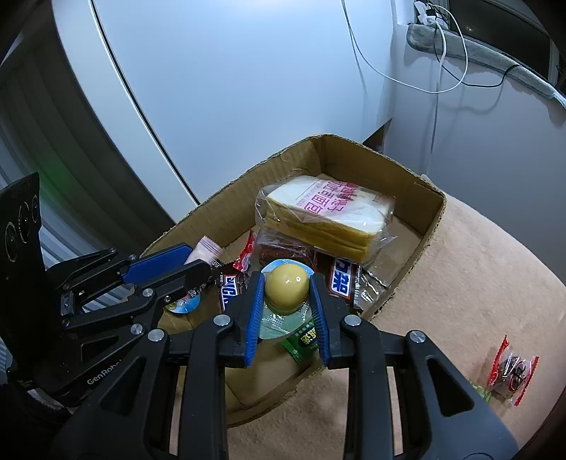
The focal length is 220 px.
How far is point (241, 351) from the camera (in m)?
0.063
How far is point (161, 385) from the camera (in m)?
0.045
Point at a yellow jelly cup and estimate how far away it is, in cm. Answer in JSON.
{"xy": [286, 288], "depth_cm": 10.6}
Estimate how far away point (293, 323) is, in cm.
11.0
